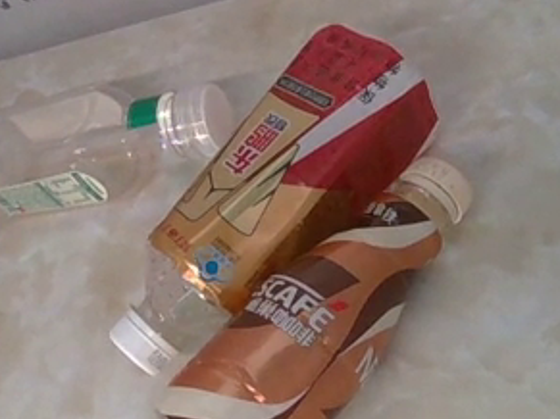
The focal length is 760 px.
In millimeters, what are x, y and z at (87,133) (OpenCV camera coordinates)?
(-112, -44, 433)

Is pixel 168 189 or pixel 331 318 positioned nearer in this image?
pixel 331 318

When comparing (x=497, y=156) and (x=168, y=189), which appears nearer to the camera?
(x=497, y=156)

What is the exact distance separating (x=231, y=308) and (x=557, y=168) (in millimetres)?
160

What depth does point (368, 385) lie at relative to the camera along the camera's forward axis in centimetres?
33.0

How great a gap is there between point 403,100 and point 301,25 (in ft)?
0.494

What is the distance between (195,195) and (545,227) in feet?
0.506

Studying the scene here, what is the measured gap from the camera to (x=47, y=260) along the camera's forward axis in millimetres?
447

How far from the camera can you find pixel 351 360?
0.298m

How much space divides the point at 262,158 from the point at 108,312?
0.448 feet

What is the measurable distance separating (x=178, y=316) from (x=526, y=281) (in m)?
0.151

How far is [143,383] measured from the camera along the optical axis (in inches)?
14.72

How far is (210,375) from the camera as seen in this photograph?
28.9 centimetres

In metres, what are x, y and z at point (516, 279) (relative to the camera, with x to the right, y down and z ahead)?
(0.100, 0.030, 0.331)

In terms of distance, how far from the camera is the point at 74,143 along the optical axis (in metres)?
0.436

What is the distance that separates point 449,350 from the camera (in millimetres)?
325

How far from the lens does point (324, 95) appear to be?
34.0 centimetres

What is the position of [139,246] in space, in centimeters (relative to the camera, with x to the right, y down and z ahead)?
(-8.0, 2.1, 42.4)

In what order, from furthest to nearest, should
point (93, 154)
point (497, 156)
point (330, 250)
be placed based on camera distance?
point (93, 154), point (497, 156), point (330, 250)

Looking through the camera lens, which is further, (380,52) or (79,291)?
(79,291)

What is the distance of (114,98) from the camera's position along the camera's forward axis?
0.436 m

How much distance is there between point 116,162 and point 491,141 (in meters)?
0.199

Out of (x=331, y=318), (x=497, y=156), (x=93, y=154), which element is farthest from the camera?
(x=93, y=154)
